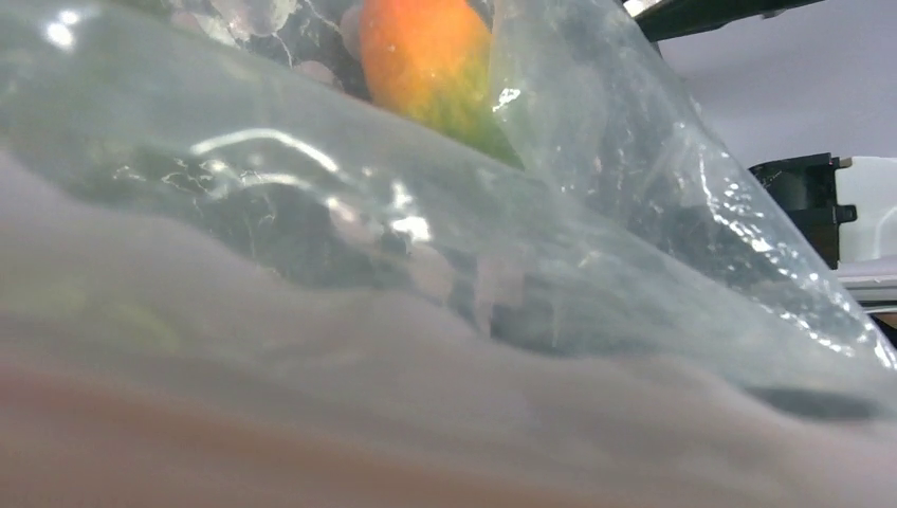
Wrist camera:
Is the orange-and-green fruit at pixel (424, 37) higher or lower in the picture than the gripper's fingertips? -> In the picture, the orange-and-green fruit at pixel (424, 37) appears higher than the gripper's fingertips.
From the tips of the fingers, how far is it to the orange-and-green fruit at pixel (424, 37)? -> About 119 millimeters from the orange-and-green fruit at pixel (424, 37).
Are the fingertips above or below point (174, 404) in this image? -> The fingertips appear above point (174, 404) in the image.
